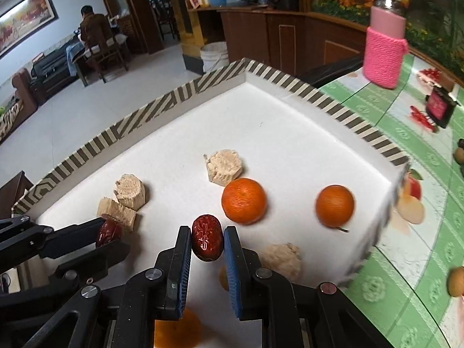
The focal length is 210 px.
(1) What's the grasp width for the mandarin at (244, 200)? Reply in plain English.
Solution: Edge to edge, the mandarin at (244, 200) spans 0.032 m.
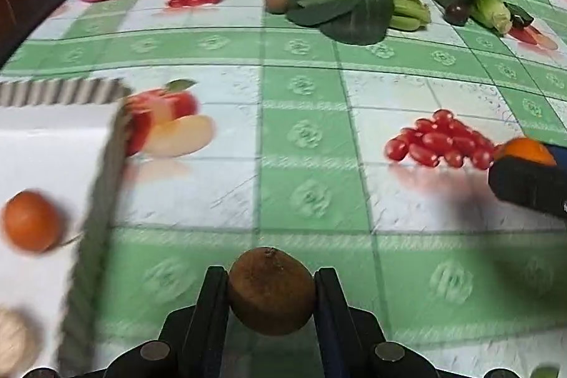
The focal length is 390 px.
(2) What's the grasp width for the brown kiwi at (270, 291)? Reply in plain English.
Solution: Edge to edge, the brown kiwi at (270, 291) spans 0.025 m.
